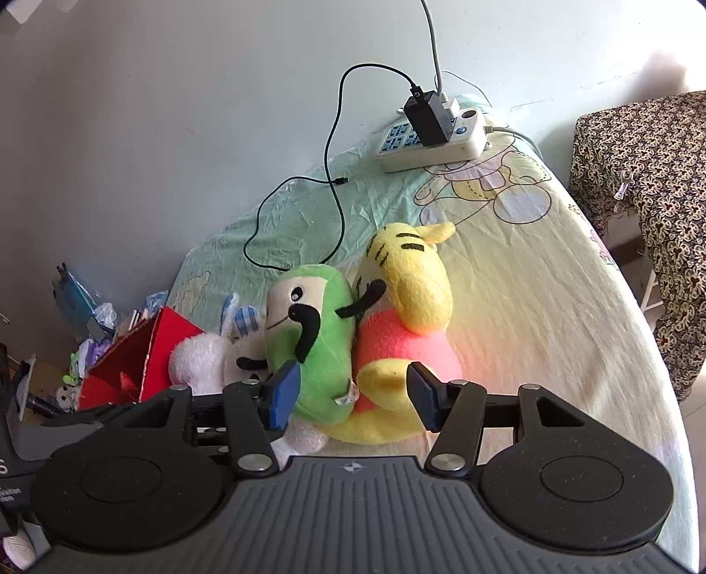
Is it the spot at <457, 224> or the spot at <263, 118> that's closer to the camera?
=> The spot at <457, 224>, by the look of it.
Can you tell how far the spot at <227, 358> is from the camera, in inches?
=> 10.7 inches from the camera.
which one closer to camera, the spot at <302, 305> or the spot at <74, 234>?
=> That would be the spot at <302, 305>.
camera to the spot at <441, 390> distance pls
Measure in inches.
=> Depth: 3.8 inches.
Depth estimate for the spot at <445, 428>, please. Measure in inches.
=> Around 2.7 inches.
Please compute the straight-line distance between the spot at <302, 305> and the spot at <445, 428>. Measure in inches.
=> Looks like 5.7 inches.
